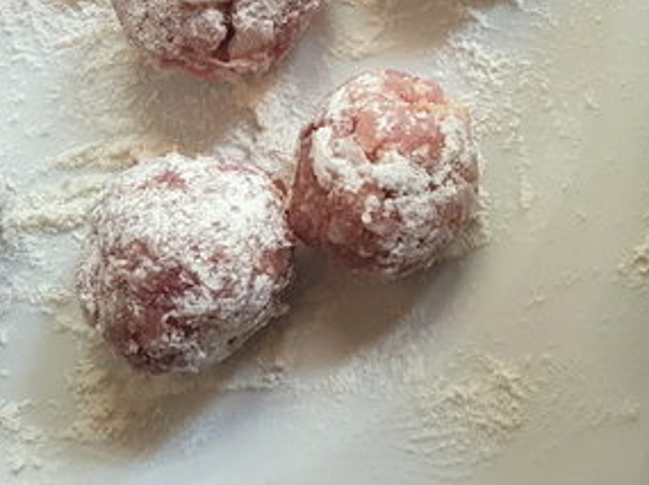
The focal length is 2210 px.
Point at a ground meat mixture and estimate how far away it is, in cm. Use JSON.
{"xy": [385, 174], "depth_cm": 33.4}
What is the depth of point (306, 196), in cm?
34.0
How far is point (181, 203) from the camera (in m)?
0.334
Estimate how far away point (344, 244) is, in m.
0.336
